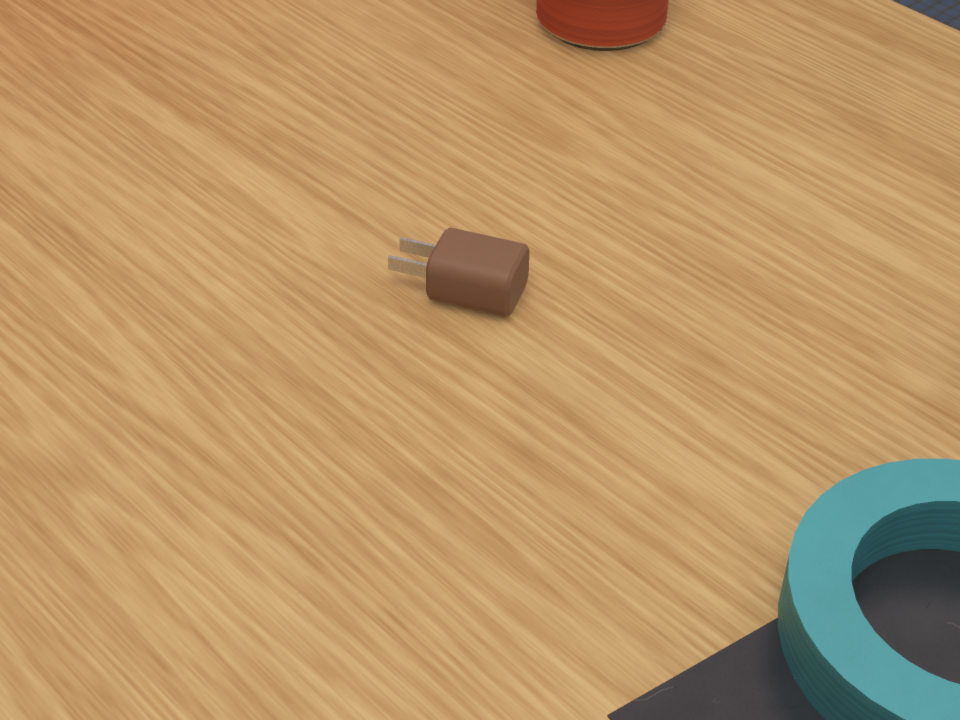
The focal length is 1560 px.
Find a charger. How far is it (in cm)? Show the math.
Location: (469, 270)
Edge pixels: (450, 303), (466, 231)
Size in the image = sqrt((466 - 450)**2 + (303 - 231)**2) = 74 px
Physical size ~ 3.0 cm
Distance from the camera = focal length * physical size / size in the image = 1560 * 3.0 / 74 = 63.2 cm
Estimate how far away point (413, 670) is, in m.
0.491
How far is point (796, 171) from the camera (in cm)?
69.7
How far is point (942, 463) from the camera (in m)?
0.528
